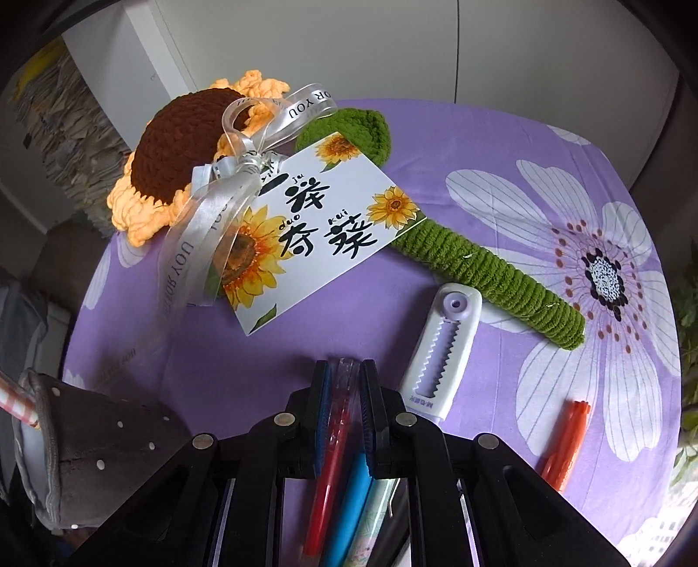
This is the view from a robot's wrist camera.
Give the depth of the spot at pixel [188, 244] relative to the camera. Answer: I'd estimate 11.4 centimeters.
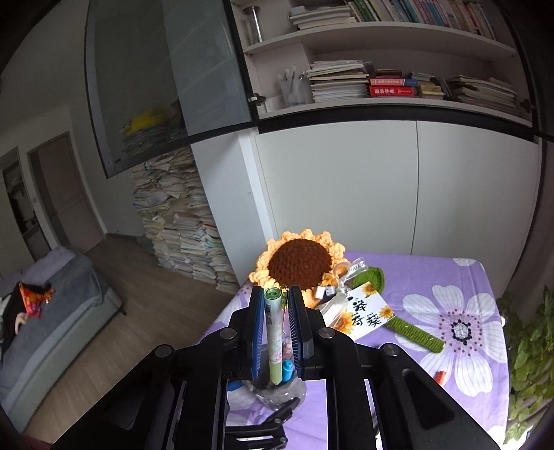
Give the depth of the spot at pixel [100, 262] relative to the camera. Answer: I'd estimate 200.9 centimeters.
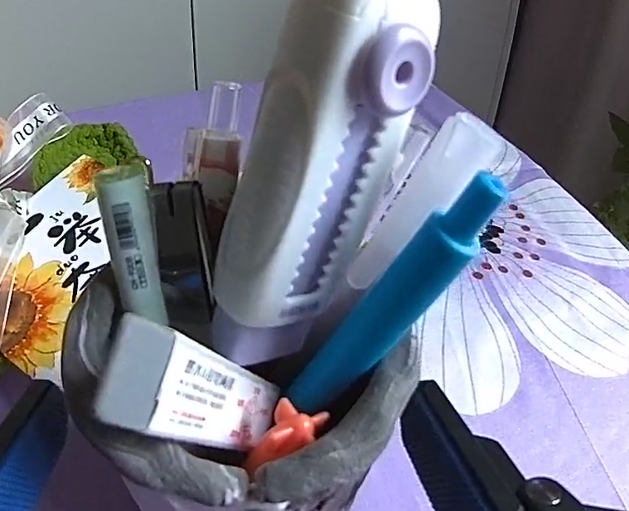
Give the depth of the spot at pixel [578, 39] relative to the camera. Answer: I'd estimate 68.6 centimeters.
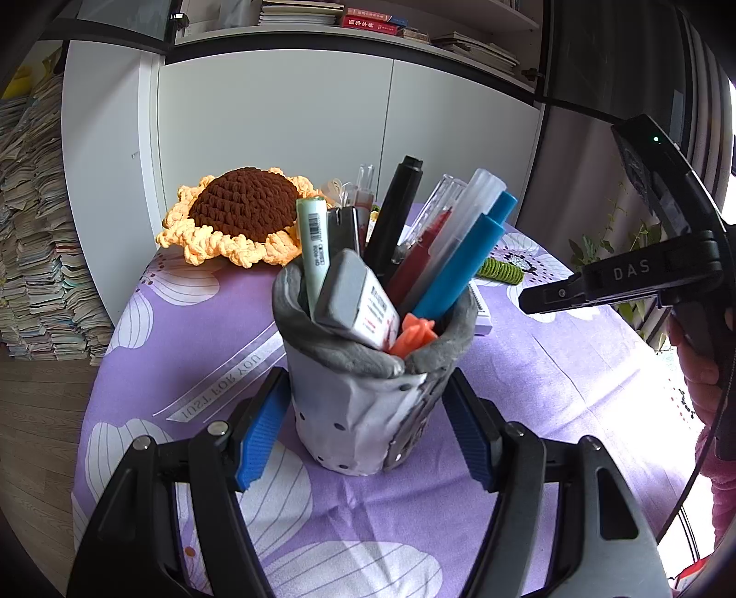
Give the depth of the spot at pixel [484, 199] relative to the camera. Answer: I'd estimate 8.6 centimeters.
